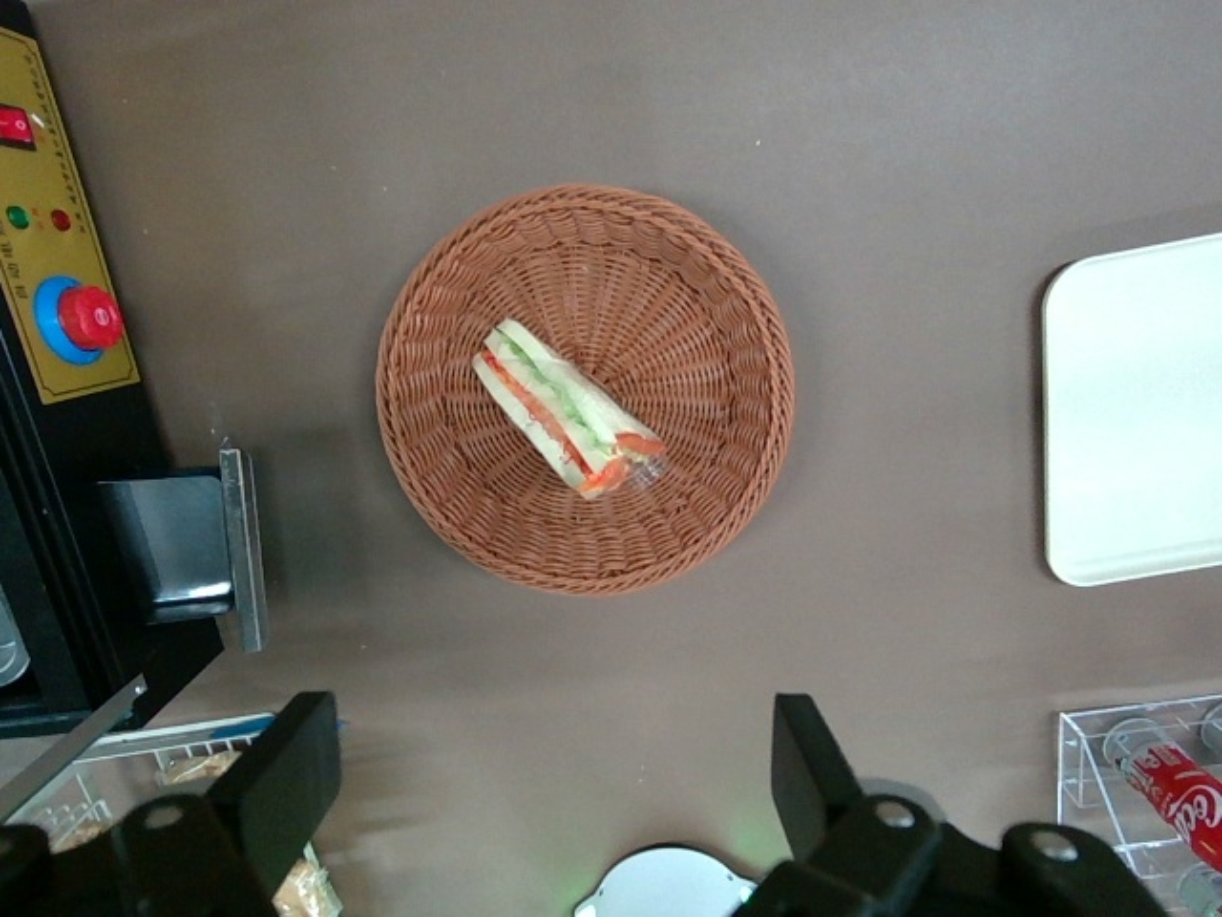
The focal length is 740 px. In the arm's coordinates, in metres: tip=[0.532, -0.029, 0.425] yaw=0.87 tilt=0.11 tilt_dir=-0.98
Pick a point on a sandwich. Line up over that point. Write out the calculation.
Sandwich: pixel (566, 411)
Spot straight below the gripper: (610, 410)
Error right in the picture ≈ -0.028 m
Error up in the picture ≈ 0.000 m
Picture right, in the arm's axes = (cos(yaw), sin(yaw)) = (cos(0.87), sin(0.87)) = (0.645, 0.764)
Picture up, in the arm's axes = (-sin(yaw), cos(yaw)) = (-0.764, 0.645)
Move = error right * picture right + error up * picture up = -0.028 * (0.645, 0.764) + 0.000 * (-0.764, 0.645) = (-0.018, -0.021) m
Target = tip + move = (0.532, -0.029) + (-0.018, -0.021) = (0.514, -0.050) m
Length of the move = sqrt((-0.018)^2 + (-0.021)^2) = 0.028 m
Lined up before the move (within 0.02 m)? 0.028 >= 0.02, so no
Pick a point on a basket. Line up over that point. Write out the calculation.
Basket: pixel (707, 325)
Spot straight below the gripper: (610, 410)
Error right in the picture ≈ 0.070 m
Error up in the picture ≈ 0.046 m
Picture right, in the arm's axes = (cos(yaw), sin(yaw)) = (cos(0.87), sin(0.87)) = (0.645, 0.764)
Picture up, in the arm's axes = (-sin(yaw), cos(yaw)) = (-0.764, 0.645)
Move = error right * picture right + error up * picture up = 0.070 * (0.645, 0.764) + 0.046 * (-0.764, 0.645) = (0.010, 0.083) m
Target = tip + move = (0.532, -0.029) + (0.010, 0.083) = (0.542, 0.054) m
Length of the move = sqrt(0.010^2 + 0.083^2) = 0.084 m
Lined up before the move (within 0.02 m)? 0.084 >= 0.02, so no
